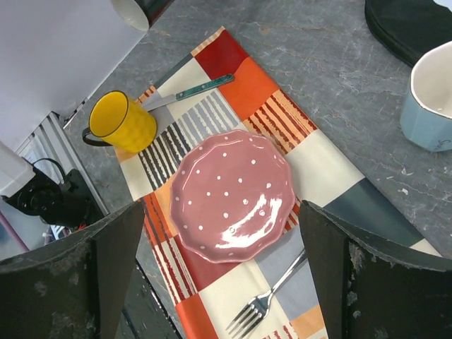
### 90 centimetres forward along the gripper axis — would that still leave it short of the green-handled knife?
A: Yes
B: No
B

### how much left or right till im lined up with the green-handled knife
A: 14 centimetres right
B: 14 centimetres left
B

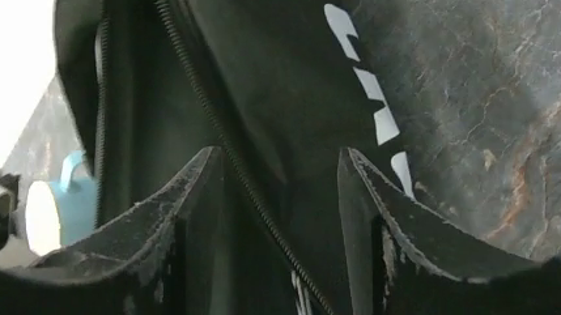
### 10 centimetres forward along the gripper axis — would that still leave it short of the bag at (230, 49)?
A: Yes
B: No
B

### how much left or right till im lined up with the bag at (230, 49)
A: 2 centimetres right
B: 2 centimetres left
B

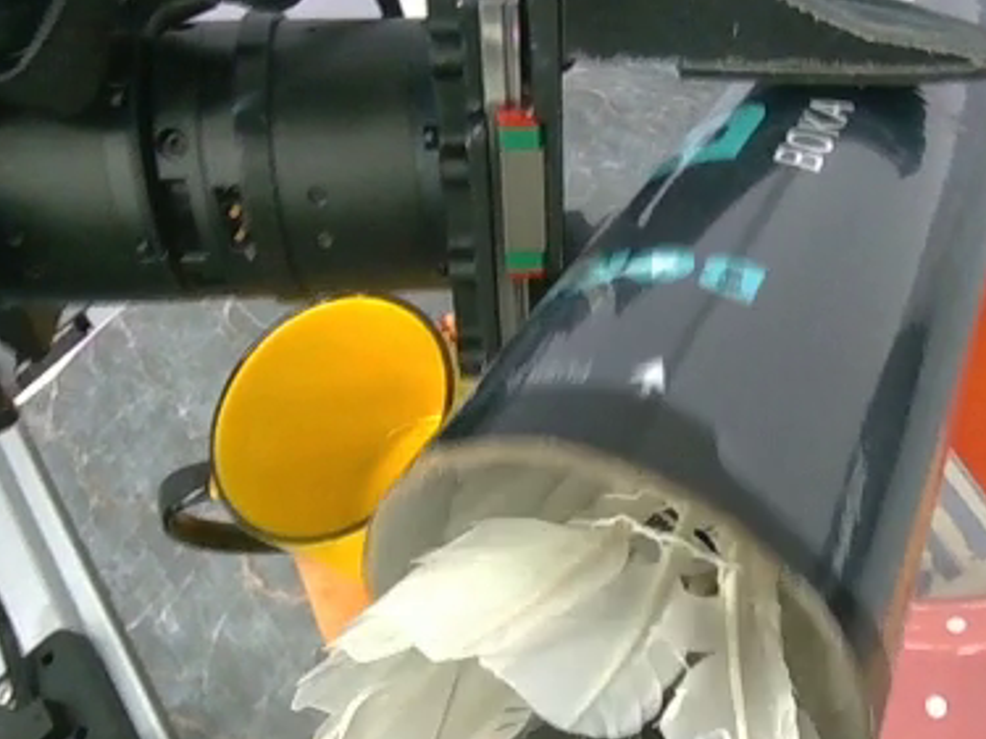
### 0.94 centimetres forward along the gripper axis — would that still leave it short of the long dark glossy cylindrical tube?
A: No
B: Yes
B

### how much left or right till im lined up with the long dark glossy cylindrical tube
No need to be exact.
2 centimetres right.

